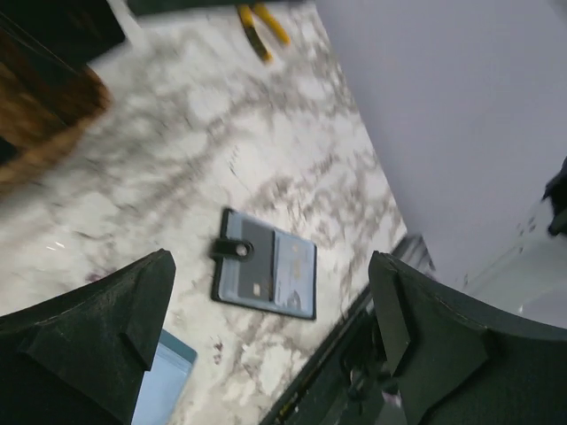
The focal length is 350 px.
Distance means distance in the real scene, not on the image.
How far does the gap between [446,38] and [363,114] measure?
19.8cm

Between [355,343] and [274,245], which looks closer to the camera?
[274,245]

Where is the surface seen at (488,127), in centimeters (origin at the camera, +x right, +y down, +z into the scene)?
(36.3, -16.1, 61.8)

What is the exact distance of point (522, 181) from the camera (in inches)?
24.49

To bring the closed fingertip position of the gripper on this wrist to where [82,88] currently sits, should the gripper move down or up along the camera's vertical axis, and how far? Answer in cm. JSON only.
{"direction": "up", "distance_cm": 10.8}

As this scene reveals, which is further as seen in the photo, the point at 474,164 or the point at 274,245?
the point at 474,164

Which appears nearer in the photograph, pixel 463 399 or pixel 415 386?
pixel 463 399

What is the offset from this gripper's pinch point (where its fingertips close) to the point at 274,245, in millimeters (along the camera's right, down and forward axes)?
(-8, 16, 268)

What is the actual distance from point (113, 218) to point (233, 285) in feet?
0.43

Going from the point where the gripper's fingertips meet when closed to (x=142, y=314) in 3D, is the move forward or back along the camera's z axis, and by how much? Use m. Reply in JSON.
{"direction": "back", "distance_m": 0.029}

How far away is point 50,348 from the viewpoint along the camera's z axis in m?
0.07

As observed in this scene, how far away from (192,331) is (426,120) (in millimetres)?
577

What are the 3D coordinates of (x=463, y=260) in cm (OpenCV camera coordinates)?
(37.8, 9.4, 73.5)

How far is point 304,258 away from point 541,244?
0.26 meters

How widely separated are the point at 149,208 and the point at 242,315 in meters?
0.15

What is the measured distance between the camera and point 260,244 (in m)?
0.40

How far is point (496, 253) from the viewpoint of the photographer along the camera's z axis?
36.1cm

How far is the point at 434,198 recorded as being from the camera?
0.72 m

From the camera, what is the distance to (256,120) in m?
0.47

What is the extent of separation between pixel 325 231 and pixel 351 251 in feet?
0.23

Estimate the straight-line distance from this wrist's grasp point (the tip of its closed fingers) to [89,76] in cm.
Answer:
18.6

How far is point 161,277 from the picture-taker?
5.43 inches

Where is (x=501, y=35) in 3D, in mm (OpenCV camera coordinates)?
(353, -296, 562)

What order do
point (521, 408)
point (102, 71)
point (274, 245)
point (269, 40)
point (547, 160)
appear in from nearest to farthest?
point (521, 408), point (102, 71), point (274, 245), point (269, 40), point (547, 160)

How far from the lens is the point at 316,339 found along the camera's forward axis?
45.1cm

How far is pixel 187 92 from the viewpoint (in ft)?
1.28

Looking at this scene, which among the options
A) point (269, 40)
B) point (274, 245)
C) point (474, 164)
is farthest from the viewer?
point (474, 164)
